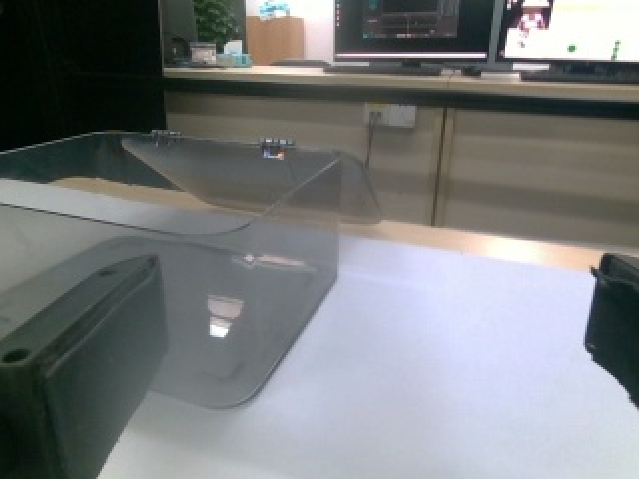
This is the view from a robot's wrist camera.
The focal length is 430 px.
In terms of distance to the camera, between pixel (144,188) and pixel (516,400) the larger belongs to pixel (144,188).
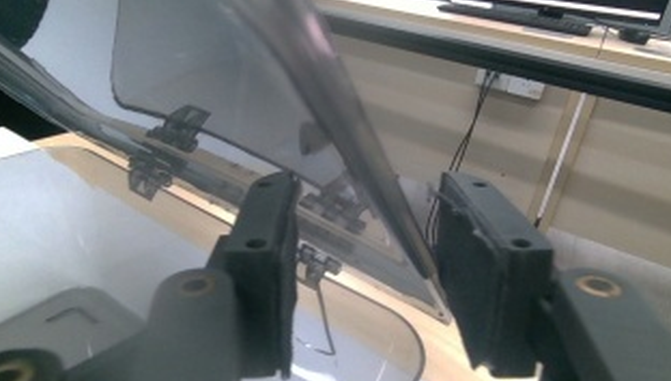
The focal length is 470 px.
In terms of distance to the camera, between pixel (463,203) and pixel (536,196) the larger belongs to pixel (536,196).
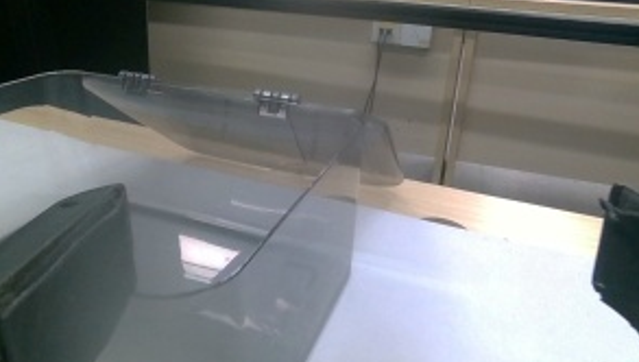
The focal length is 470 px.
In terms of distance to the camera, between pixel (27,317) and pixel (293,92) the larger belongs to pixel (293,92).
